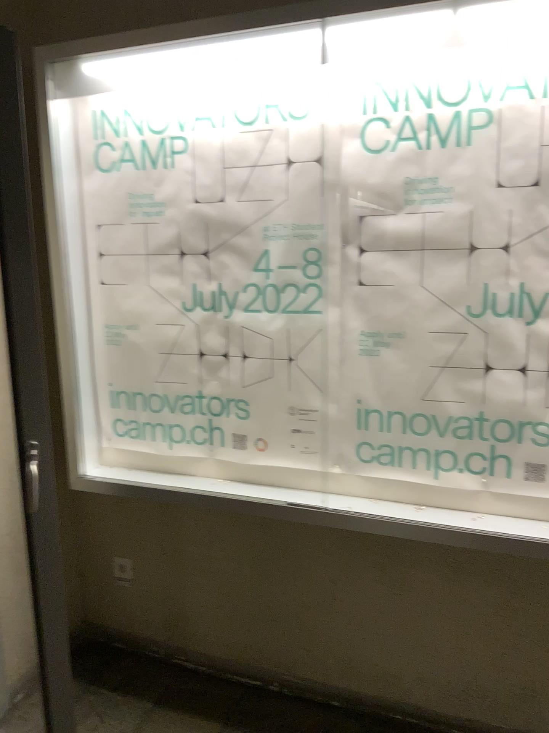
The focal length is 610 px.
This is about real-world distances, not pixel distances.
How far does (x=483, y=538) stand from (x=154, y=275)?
135cm

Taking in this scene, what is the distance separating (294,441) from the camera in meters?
2.01

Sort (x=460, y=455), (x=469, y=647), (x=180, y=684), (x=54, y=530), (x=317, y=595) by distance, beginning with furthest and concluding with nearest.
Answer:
(x=180, y=684) > (x=317, y=595) > (x=469, y=647) > (x=460, y=455) > (x=54, y=530)

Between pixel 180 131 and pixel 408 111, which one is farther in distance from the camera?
pixel 180 131

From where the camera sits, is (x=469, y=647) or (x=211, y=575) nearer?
(x=469, y=647)

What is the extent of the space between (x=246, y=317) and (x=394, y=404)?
1.81ft

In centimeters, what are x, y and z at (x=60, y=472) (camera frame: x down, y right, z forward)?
(38, -72, 205)

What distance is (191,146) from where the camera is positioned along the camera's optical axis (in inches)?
77.8

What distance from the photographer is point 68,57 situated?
2051mm

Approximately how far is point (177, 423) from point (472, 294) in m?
1.08

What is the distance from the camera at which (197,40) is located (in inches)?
68.8

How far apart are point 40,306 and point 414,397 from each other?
1097mm

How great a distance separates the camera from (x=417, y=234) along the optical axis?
69.4 inches

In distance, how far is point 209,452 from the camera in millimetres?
2143

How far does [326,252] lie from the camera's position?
1871 mm

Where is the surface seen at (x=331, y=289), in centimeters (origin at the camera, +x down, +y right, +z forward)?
(-21, 18, 188)

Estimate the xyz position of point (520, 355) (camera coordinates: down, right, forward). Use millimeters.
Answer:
(-9, 688, 1701)

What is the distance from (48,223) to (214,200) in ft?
2.21

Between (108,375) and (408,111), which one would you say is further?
(108,375)

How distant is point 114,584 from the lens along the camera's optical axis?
2.44 m

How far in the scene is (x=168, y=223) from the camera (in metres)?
2.05

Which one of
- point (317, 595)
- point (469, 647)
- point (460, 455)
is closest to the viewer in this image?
point (460, 455)

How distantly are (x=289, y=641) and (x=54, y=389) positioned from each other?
1253 millimetres
